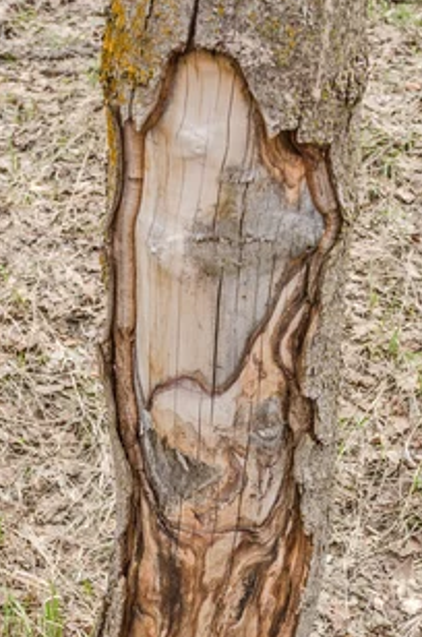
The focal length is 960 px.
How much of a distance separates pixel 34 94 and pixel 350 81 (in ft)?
13.8

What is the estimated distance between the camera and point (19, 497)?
3271 mm

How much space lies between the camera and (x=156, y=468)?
5.07 feet

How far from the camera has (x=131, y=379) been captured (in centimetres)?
151

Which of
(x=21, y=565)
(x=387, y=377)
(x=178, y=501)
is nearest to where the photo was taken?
(x=178, y=501)

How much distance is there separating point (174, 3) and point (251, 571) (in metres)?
0.93

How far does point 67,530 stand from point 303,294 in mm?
1972

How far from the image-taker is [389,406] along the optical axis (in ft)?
12.2

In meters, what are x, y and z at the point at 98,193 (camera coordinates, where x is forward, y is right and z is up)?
(4.62, -0.54, 0.59)

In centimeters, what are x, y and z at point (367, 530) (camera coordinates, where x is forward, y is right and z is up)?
(329, 54, -74)

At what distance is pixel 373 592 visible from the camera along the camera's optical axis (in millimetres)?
3078

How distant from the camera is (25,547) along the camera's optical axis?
10.0 ft

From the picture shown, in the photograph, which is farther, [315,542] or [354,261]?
[354,261]

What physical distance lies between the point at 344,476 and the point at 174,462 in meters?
2.03

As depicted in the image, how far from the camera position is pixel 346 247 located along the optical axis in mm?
1437

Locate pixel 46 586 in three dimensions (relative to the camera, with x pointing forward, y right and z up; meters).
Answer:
(2.83, -0.49, -0.80)

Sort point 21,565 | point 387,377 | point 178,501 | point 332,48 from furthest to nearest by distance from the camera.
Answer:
point 387,377, point 21,565, point 178,501, point 332,48

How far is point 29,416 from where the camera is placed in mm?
3593

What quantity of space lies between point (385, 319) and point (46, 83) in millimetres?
2468

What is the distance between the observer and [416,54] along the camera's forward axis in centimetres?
562

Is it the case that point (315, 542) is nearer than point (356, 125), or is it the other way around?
point (356, 125)

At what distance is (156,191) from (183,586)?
70 centimetres
